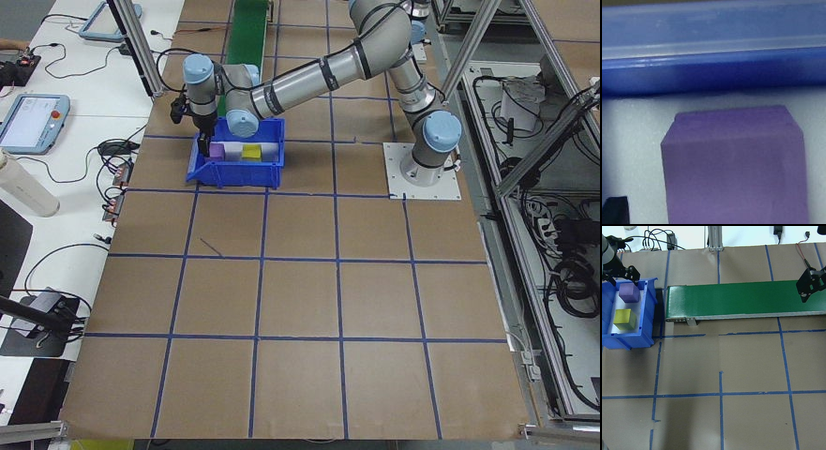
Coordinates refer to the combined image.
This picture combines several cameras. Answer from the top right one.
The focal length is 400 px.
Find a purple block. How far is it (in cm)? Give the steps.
Location: (737, 191)
Endpoints: (666, 193), (806, 186)
Size in the image = sqrt((806 - 666)^2 + (193 - 186)^2) = 140 px
Physical size: about 6.0 cm
Depth = focal length * physical size / size in the image = 400 * 6.0 / 140 = 17.1 cm
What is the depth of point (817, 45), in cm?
19.1
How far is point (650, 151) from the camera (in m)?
0.227
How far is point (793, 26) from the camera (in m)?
0.197
